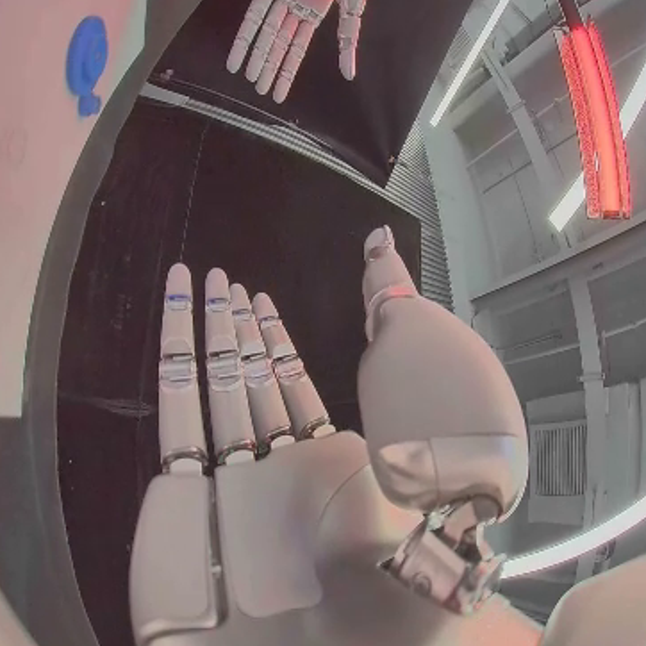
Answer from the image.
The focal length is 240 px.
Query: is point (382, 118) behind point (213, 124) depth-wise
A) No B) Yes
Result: B
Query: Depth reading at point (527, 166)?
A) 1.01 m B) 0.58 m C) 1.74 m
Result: C
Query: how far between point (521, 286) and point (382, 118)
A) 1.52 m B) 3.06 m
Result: A
